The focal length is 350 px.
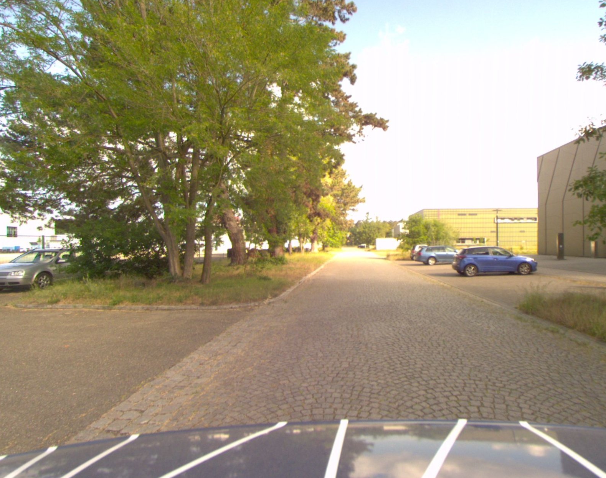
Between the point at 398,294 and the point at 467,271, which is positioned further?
the point at 467,271

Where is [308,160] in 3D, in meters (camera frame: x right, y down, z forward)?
(0.20, -1.78, 8.07)

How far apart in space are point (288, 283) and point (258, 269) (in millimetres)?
3352

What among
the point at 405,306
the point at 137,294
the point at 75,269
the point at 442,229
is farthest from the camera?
the point at 442,229

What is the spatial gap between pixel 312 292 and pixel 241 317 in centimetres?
436

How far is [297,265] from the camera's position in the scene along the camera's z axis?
2079cm

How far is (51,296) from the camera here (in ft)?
34.9

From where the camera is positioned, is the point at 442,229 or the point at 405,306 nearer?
the point at 405,306

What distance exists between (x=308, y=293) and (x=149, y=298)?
16.4ft

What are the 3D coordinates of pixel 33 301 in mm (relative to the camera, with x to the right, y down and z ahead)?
(-7483, 1785, 10923)

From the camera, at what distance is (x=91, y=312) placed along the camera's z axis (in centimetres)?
929

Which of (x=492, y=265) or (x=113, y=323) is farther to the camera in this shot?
(x=492, y=265)

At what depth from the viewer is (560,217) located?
28.7m

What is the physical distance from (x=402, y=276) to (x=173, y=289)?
11.5 metres

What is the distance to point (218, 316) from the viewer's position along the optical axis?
8.87 meters

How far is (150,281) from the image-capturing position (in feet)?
42.5

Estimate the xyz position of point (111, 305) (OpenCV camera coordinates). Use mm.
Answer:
(-4722, 1696, 9451)

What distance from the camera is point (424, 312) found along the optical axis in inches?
323

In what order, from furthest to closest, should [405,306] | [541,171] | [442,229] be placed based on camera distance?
1. [442,229]
2. [541,171]
3. [405,306]

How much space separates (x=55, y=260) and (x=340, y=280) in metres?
10.9

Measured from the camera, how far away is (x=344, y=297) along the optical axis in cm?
1099

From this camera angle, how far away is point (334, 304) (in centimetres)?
977

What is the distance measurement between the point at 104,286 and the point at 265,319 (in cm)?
573
